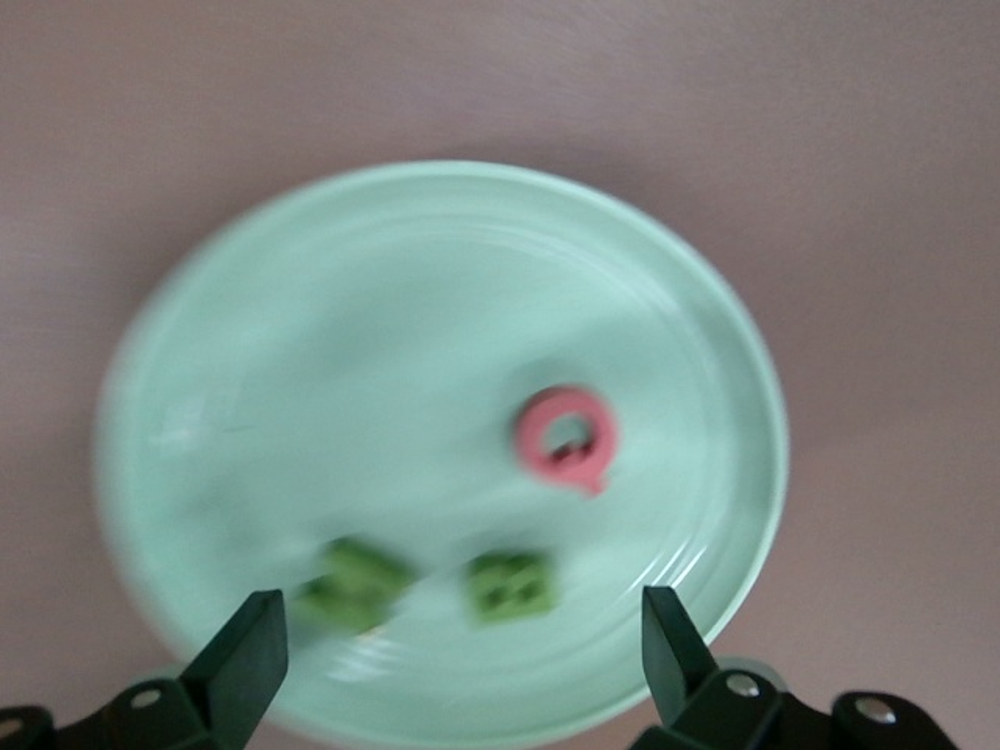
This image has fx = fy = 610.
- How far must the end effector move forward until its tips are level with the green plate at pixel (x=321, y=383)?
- about 30 mm
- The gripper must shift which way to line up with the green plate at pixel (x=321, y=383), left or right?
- left
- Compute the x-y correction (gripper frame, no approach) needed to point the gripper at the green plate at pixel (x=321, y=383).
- left by 45 mm and up by 55 mm
